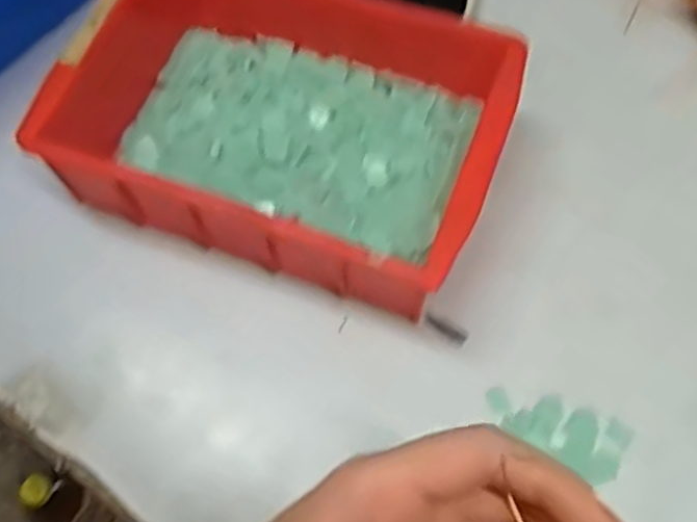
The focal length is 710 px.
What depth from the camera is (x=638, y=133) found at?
38.1cm

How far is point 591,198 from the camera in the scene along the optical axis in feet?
1.192

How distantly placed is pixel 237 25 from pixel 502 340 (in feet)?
0.724

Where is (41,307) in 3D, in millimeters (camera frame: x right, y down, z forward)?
(-155, 23, 359)

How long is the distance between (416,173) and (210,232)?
104 millimetres

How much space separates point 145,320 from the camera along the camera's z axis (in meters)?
0.352

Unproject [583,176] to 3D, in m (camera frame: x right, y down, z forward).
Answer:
(0.121, -0.044, 0.369)

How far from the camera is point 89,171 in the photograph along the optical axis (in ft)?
1.127

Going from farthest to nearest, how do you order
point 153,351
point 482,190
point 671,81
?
point 671,81 > point 153,351 > point 482,190

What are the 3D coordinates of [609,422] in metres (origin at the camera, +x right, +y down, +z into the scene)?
(0.115, 0.071, 0.316)

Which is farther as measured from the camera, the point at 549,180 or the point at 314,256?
the point at 549,180

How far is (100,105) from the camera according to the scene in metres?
0.348

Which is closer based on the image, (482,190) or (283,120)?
(482,190)

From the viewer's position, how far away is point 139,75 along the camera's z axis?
0.373m

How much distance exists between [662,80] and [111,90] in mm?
292

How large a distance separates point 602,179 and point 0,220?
0.318m

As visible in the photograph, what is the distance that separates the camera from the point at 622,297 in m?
0.341

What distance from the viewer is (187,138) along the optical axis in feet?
1.205

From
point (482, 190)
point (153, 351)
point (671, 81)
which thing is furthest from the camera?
point (671, 81)

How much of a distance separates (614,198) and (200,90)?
22.2 centimetres

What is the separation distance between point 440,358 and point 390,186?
0.282 feet

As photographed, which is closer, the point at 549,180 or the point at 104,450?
the point at 104,450

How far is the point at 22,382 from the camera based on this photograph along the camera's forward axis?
0.332 m
